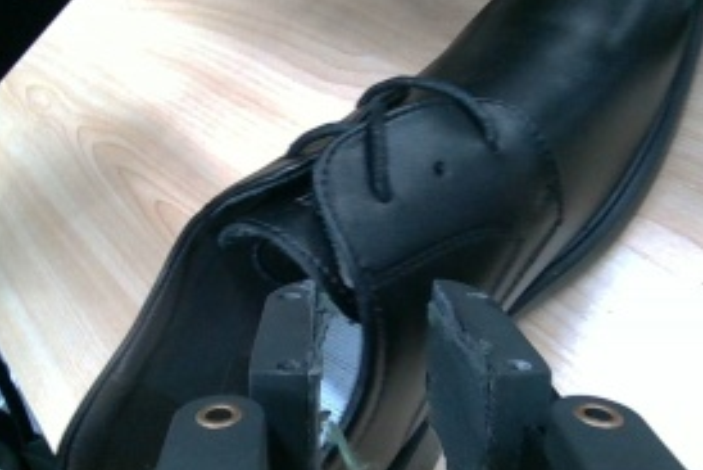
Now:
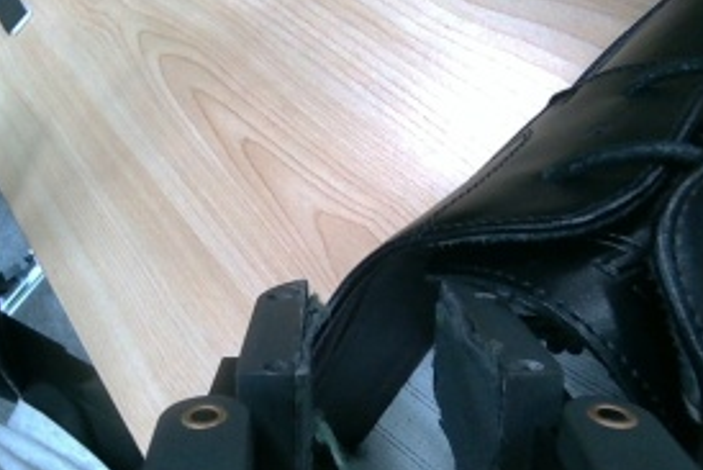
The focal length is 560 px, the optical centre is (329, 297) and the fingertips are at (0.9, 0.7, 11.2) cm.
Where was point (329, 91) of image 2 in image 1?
[223, 156]
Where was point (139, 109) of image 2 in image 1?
[75, 186]
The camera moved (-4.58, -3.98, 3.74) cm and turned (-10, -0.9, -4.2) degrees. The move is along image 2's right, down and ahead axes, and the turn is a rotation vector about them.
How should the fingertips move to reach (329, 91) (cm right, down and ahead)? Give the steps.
In image 1: (223, 156)
Lens distortion: small
Without the rotation = (223, 156) rotated by (10, 0.9, 4.2) degrees = (241, 39)
Disparity in x = 241 - 329 = -88 px
Pixels from centre = 241 - 329 = -88 px
Depth = (focal length × move right - pixels from centre × move ahead) / disparity = (560 × (-4.58) - (-88) × 3.74) / (-88) = (-2564.8 - (-329.12)) / (-88) = -2235.68 / (-88) = 25.4 cm
Right of the camera = (x - centre x) × depth / focal length = (329 - 329) × 25.4 / 560 = 0.0 cm
Down from the camera = (y - centre y) × depth / focal length = (91 - 297) × 25.4 / 560 = -9.3 cm
Offset = (right, down, depth) - fingertips = (0.0, -9.3, 25.4) - (0.9, 0.7, 11.2) = (-0.9, -10.0, 14.2) cm
Would closing now pinch that exact spot? no
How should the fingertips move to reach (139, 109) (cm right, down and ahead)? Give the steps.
In image 1: (75, 186)
Lens distortion: small
Without the rotation = (75, 186) rotated by (10, 0.9, 4.2) degrees = (85, 62)
Disparity in x = 85 - 139 = -54 px
Pixels from centre = 85 - 329 = -244 px
Depth = (focal length × move right - pixels from centre × move ahead) / disparity = (560 × (-4.58) - (-244) × 3.74) / (-54) = (-2564.8 - (-912.56)) / (-54) = -1652.24 / (-54) = 30.6 cm
Right of the camera = (x - centre x) × depth / focal length = (139 - 329) × 30.6 / 560 = -10.4 cm
Down from the camera = (y - centre y) × depth / focal length = (109 - 297) × 30.6 / 560 = -10.3 cm
Offset = (right, down, depth) - fingertips = (-10.4, -10.3, 30.6) - (0.9, 0.7, 11.2) = (-11.3, -11.0, 19.4) cm
Would closing now pinch that exact spot? no
